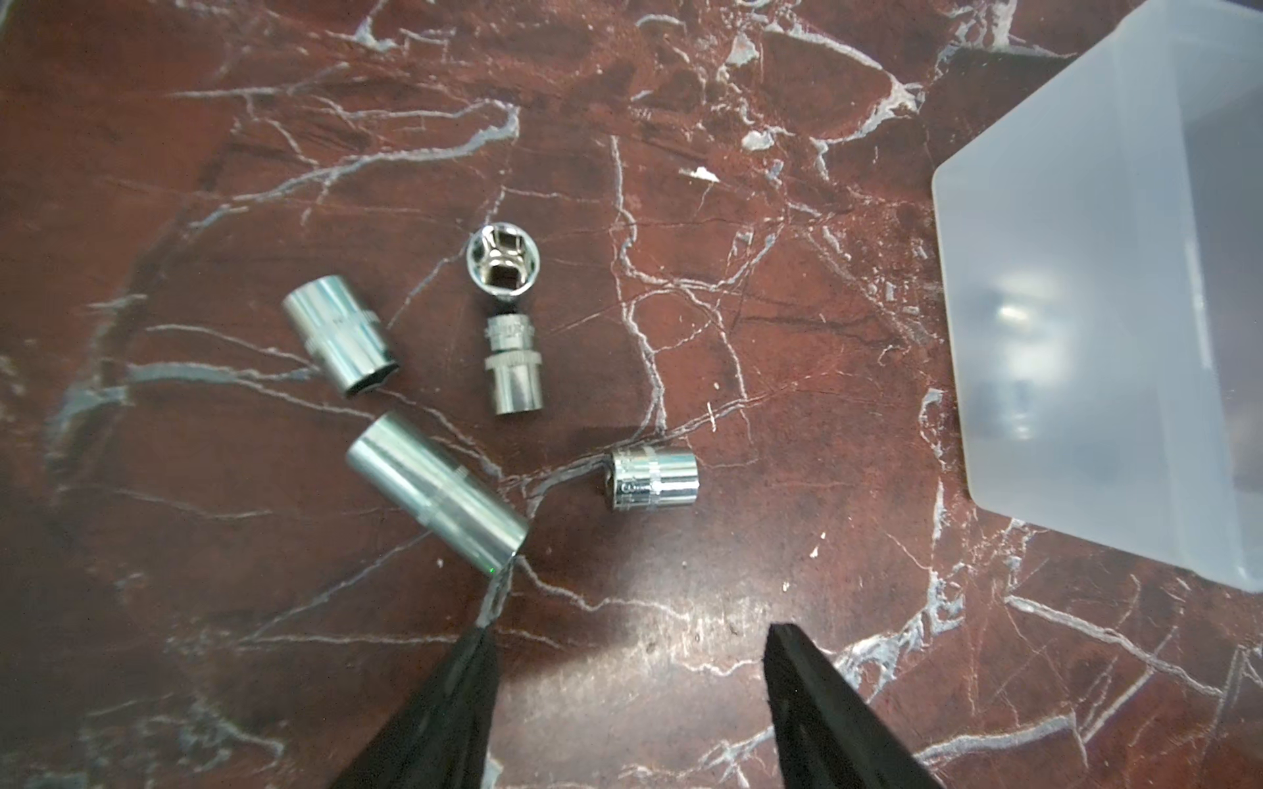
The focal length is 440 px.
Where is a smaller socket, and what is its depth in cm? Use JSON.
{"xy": [651, 478], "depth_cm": 12.5}
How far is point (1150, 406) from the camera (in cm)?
11.8
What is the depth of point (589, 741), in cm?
13.3
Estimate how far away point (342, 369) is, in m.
0.11
